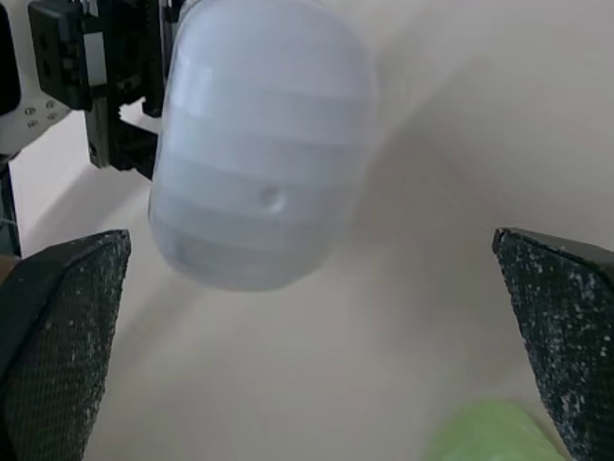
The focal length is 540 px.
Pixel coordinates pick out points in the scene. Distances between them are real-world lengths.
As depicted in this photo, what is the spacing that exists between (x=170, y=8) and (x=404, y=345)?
156mm

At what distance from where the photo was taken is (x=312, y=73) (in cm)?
10.1

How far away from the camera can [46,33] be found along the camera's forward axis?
17.3 cm

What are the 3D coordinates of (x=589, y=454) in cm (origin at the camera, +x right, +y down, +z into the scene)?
(3.9, 3.1, 7.9)

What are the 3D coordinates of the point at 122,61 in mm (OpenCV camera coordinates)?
(-67, -61, 188)

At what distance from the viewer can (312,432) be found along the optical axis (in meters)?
0.23

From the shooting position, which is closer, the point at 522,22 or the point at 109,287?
the point at 109,287

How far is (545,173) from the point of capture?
215mm

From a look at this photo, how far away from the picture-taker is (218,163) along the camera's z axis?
102 mm

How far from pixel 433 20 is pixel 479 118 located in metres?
0.08

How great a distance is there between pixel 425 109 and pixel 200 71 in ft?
0.59

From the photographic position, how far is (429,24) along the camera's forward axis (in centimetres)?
28.6

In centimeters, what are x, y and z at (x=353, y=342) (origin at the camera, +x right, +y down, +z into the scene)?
(1.9, 4.7, 23.1)

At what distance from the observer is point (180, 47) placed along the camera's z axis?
0.344ft

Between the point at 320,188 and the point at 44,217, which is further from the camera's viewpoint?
the point at 44,217

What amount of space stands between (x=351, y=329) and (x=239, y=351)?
61 millimetres

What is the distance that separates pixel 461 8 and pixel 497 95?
66mm

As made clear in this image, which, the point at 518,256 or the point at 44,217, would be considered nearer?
the point at 518,256

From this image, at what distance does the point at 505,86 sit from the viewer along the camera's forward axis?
9.53 inches

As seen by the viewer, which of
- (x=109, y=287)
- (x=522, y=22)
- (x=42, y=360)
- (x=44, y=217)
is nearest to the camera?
(x=42, y=360)

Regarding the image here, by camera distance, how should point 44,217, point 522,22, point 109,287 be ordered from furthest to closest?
point 44,217
point 522,22
point 109,287

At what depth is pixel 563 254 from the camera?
3.31 inches

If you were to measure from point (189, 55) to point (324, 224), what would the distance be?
0.140 feet
